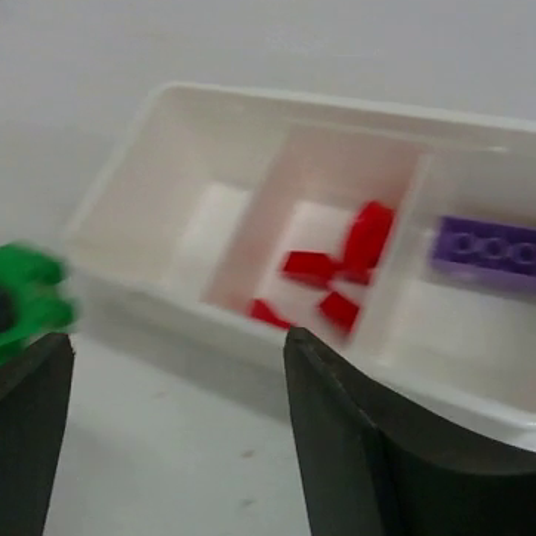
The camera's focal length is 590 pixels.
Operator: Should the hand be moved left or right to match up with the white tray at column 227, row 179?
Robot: right
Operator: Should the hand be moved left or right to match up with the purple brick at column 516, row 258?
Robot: right
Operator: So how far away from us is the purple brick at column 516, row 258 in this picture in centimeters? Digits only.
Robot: 31.1
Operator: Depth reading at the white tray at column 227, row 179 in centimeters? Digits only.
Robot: 43.4
